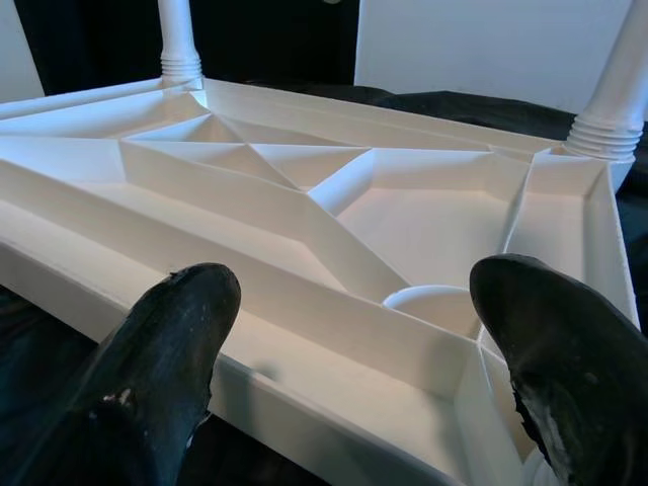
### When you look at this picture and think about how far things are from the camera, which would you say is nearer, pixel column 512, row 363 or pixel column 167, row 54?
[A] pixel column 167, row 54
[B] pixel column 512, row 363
[B] pixel column 512, row 363

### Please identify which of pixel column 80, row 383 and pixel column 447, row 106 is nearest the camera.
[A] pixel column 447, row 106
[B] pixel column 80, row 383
[B] pixel column 80, row 383

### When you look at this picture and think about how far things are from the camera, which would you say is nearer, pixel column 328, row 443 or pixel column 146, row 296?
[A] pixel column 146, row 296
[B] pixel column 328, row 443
[A] pixel column 146, row 296

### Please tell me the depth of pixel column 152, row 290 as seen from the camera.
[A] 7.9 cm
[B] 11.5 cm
[A] 7.9 cm

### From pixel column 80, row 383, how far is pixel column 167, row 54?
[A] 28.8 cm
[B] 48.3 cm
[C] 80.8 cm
[B] 48.3 cm

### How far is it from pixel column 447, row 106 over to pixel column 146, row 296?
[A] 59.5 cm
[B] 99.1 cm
[A] 59.5 cm

